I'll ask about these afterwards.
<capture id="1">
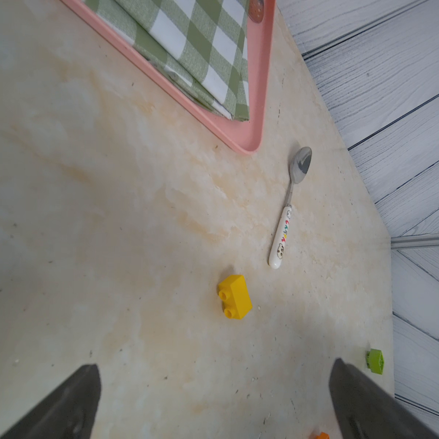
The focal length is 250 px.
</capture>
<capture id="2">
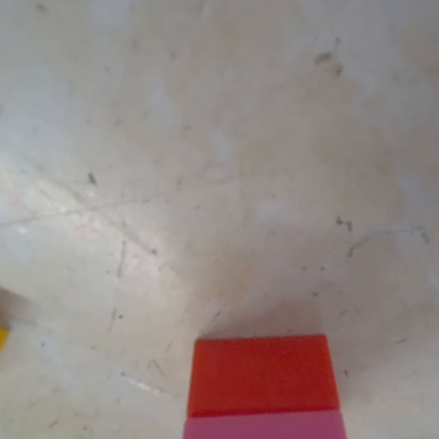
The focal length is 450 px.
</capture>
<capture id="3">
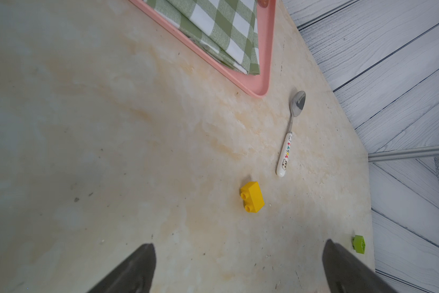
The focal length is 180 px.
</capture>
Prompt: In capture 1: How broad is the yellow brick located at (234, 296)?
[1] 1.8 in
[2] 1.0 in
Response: 2

